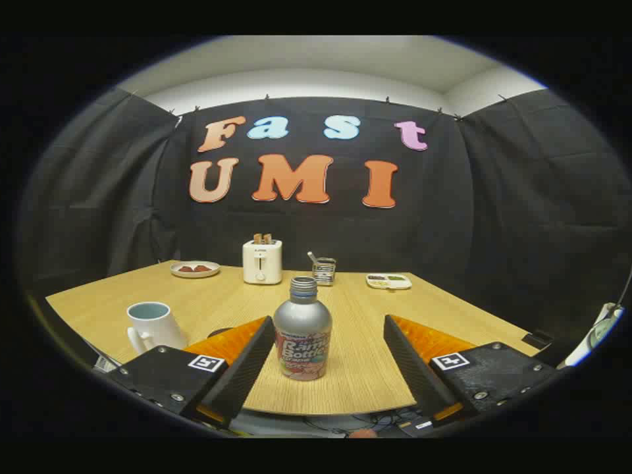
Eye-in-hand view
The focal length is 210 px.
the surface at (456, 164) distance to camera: 84 cm
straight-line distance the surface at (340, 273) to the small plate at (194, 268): 61 cm
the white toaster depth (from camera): 67 cm
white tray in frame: true
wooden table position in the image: (357, 368)
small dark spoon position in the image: no small dark spoon visible
